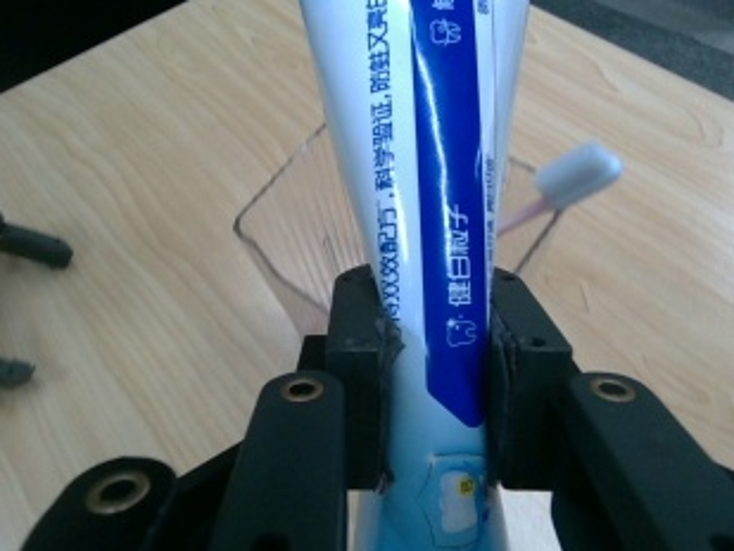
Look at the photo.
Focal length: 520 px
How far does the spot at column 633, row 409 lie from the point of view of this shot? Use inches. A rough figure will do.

3 in

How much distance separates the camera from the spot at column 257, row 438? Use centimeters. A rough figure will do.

6 cm

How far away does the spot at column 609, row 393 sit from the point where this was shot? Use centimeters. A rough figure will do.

7 cm

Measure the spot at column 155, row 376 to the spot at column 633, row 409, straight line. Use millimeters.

286 mm

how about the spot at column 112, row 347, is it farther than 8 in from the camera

Yes

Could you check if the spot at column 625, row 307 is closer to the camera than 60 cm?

Yes

